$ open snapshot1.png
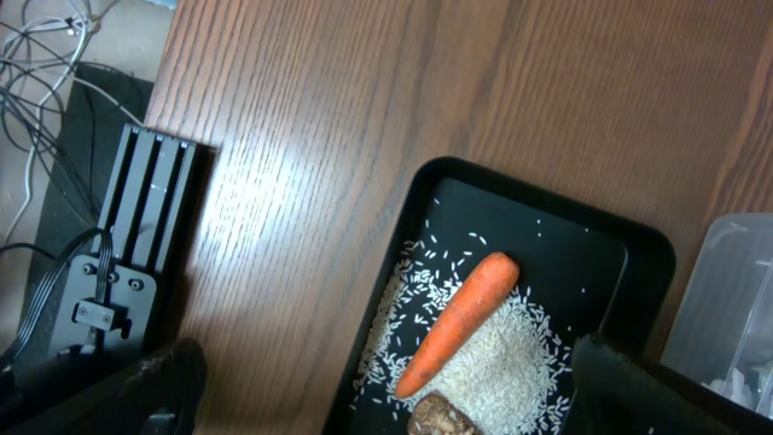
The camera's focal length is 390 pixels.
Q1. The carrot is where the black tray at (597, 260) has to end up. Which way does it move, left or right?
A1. left

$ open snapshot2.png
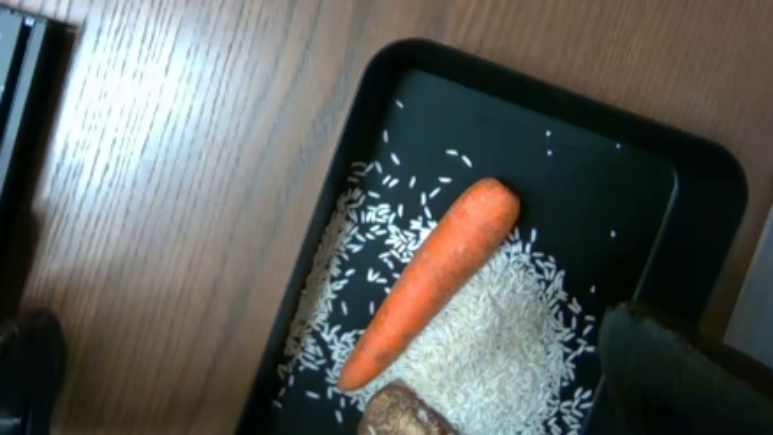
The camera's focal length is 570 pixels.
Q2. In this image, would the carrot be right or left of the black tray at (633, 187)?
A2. left

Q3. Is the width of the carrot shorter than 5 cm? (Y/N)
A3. Y.

